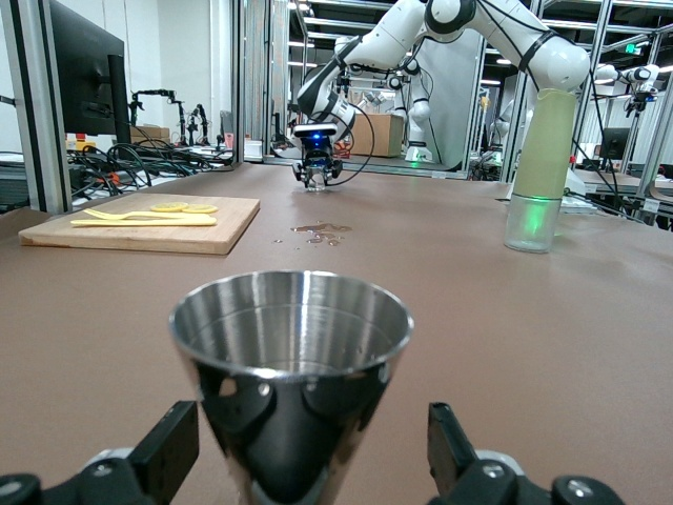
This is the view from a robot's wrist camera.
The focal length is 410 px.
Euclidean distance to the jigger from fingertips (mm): 79
